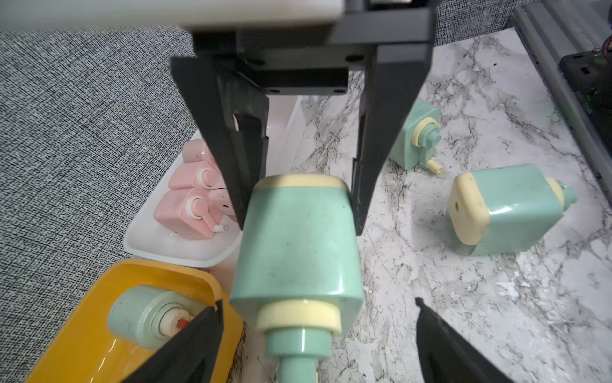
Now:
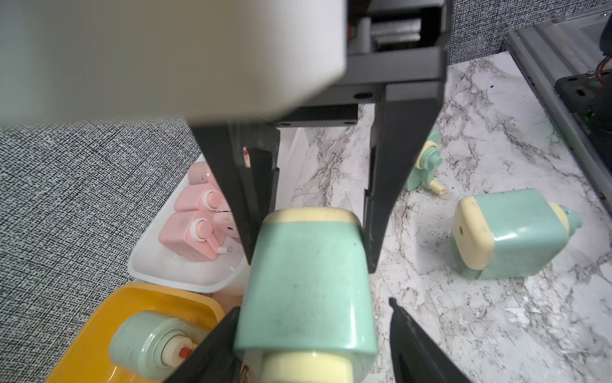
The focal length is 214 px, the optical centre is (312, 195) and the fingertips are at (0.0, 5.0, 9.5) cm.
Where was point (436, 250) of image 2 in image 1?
[431, 228]
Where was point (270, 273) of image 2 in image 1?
[263, 232]
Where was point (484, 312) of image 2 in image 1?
[475, 286]
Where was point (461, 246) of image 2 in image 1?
[455, 222]
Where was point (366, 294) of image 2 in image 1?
[353, 250]
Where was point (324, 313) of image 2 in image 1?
[315, 266]
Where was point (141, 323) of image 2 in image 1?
[137, 296]
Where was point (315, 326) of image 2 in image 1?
[307, 277]
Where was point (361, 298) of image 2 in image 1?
[349, 253]
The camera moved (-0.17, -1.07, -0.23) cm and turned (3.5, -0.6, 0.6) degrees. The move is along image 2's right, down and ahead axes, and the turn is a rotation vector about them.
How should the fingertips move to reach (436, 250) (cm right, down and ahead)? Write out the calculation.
Same point in image 1: (431, 228)
Lens distortion: small, but non-square pixels can throw off triangulation
Estimated depth ≈ 25.6 cm
Right of the camera ≈ 14.8 cm
Down from the camera ≈ 6.2 cm
Offset = (right, down, depth) − fingertips = (14.8, 6.2, 25.6) − (0.0, 5.0, 9.5) = (14.8, 1.2, 16.1) cm
Is that point where the fingertips would close? no
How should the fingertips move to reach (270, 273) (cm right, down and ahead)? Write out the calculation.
Same point in image 1: (263, 232)
Lens distortion: small, but non-square pixels can throw off triangulation
Estimated depth ≈ 8.4 cm
Right of the camera ≈ -1.7 cm
Down from the camera ≈ 2.9 cm
Offset = (right, down, depth) − fingertips = (-1.7, 2.9, 8.4) − (0.0, 5.0, 9.5) = (-1.7, -2.1, -1.1) cm
Is that point where the fingertips would close? no
